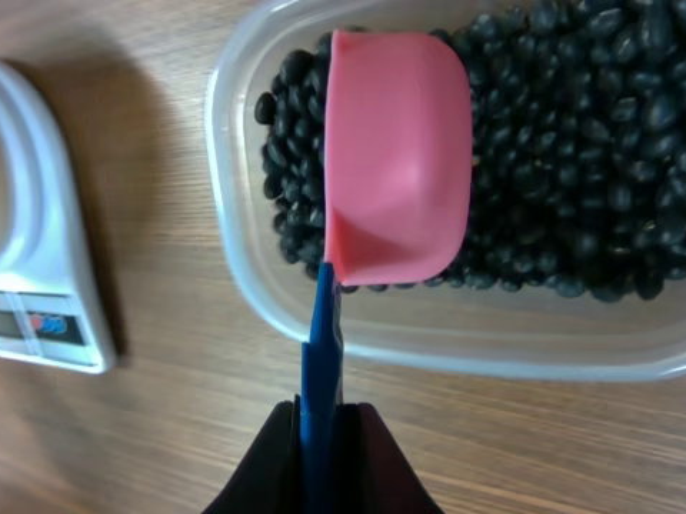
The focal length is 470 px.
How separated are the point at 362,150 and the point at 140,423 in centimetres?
30.6

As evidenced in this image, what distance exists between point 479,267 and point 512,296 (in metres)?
0.040

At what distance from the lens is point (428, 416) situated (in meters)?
0.233

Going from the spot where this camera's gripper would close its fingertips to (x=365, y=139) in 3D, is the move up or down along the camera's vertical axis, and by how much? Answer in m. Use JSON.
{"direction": "up", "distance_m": 0.065}

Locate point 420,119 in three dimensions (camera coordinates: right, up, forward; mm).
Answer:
(20, 35, 119)

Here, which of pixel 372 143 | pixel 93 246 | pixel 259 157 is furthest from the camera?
pixel 93 246

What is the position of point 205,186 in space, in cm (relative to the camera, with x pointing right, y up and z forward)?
(-7.7, 4.0, 25.8)

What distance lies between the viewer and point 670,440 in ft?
0.619

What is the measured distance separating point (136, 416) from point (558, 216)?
318 millimetres

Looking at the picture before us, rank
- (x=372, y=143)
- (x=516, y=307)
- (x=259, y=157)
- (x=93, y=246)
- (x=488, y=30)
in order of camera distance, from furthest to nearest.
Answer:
1. (x=93, y=246)
2. (x=516, y=307)
3. (x=259, y=157)
4. (x=488, y=30)
5. (x=372, y=143)

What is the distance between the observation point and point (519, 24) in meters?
0.139

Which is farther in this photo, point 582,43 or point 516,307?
point 516,307

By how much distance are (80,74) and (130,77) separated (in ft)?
0.142

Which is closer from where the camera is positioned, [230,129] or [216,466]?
[230,129]

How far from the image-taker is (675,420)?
18.6 cm

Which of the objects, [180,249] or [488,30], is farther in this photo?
[180,249]

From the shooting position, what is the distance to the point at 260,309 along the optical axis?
0.165m

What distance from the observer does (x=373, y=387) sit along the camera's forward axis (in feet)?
0.795

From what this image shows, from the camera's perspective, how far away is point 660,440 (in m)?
0.190

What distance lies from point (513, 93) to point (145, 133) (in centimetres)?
20.9

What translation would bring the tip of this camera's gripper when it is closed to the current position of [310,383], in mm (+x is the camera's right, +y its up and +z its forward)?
(-2, 14, -18)

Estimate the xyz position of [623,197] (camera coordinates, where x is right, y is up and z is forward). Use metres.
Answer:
(0.081, 0.017, 0.136)

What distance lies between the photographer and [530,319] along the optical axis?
0.657 feet

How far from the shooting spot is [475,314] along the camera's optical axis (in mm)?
210

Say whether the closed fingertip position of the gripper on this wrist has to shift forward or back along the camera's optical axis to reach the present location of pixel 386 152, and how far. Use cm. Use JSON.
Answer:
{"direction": "forward", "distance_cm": 2.4}

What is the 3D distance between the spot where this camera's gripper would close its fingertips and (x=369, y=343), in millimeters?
61

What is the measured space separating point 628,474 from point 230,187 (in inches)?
7.96
